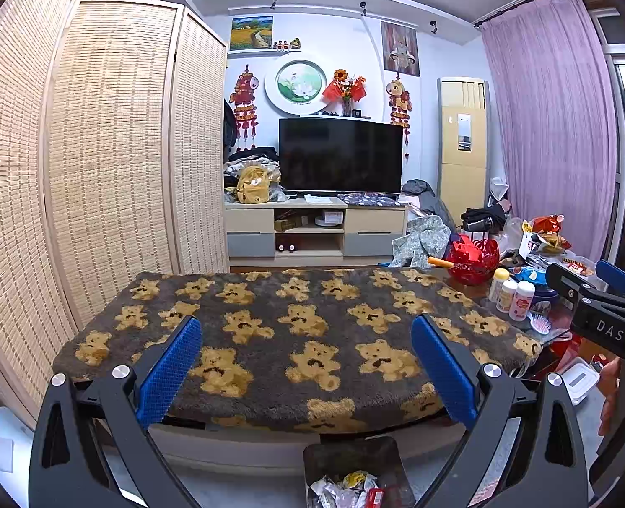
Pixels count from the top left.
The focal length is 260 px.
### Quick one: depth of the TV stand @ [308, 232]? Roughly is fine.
191 centimetres

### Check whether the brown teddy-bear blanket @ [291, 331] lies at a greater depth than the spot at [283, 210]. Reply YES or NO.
NO

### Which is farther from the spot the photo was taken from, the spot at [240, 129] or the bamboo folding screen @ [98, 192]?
The spot at [240, 129]

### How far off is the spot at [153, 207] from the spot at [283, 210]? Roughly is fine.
118 centimetres

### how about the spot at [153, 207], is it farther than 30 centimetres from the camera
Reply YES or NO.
YES

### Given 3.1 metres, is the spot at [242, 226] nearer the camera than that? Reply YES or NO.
YES

